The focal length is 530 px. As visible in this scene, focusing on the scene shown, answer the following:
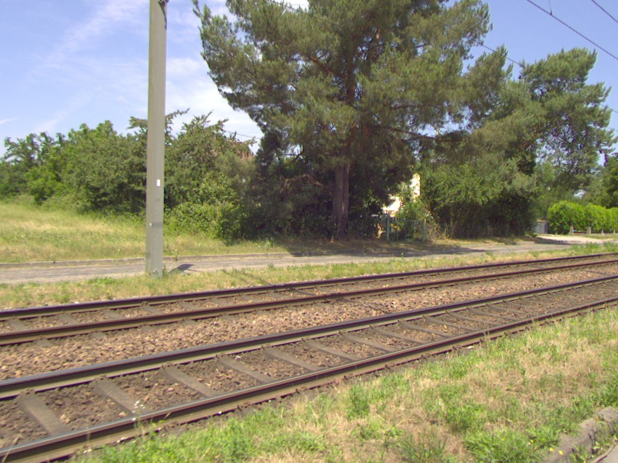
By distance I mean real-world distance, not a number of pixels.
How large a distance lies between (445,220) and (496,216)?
25.4 feet

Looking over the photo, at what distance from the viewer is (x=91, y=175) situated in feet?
129

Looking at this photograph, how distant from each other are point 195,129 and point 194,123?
1.02 metres

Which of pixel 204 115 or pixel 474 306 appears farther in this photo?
pixel 204 115

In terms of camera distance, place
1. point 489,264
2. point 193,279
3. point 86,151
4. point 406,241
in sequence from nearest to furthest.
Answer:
point 193,279
point 489,264
point 406,241
point 86,151

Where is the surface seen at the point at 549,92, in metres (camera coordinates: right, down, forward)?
(15.75, -8.80, 34.84)

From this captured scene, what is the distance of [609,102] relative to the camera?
32355mm

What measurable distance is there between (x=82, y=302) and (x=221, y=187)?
81.2ft

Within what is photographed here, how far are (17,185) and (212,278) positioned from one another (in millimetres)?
71048

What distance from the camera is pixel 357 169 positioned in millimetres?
27392

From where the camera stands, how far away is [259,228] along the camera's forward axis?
90.0 feet

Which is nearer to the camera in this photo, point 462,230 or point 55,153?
point 462,230

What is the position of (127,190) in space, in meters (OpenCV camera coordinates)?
(-13.74, -2.96, 39.24)

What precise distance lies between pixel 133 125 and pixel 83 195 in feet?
62.3

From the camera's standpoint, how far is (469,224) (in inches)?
1394

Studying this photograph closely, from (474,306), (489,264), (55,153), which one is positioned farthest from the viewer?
(55,153)

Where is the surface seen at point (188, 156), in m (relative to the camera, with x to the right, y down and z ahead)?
(-8.04, -4.80, 34.52)

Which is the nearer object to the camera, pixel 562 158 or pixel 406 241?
pixel 406 241

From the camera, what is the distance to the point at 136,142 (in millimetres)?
34913

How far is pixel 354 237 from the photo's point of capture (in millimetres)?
27063

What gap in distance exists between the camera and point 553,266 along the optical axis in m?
17.7

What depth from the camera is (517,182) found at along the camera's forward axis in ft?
107

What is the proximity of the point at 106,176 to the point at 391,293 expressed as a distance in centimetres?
3323
